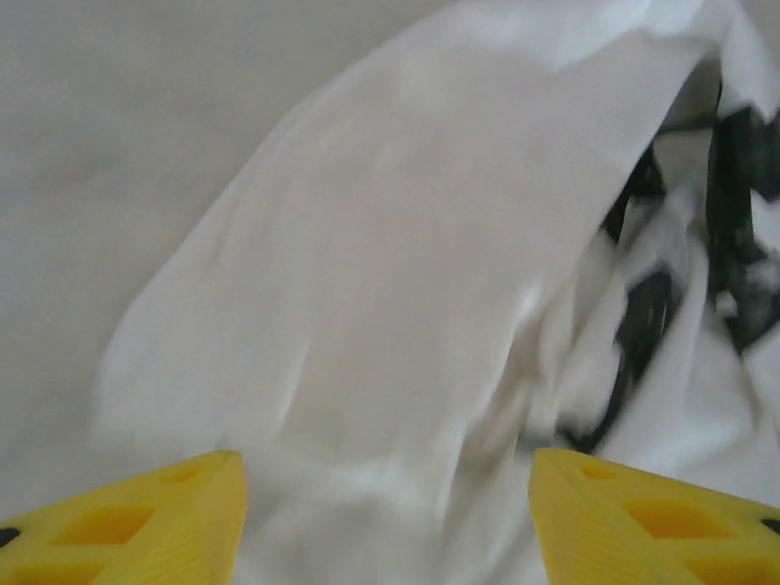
forward distance from fingertips along the gripper's pointing direction to the white cloth at (402, 268): 153 millimetres
hand lateral shift for the white cloth at (402, 268): Right: 9 millimetres
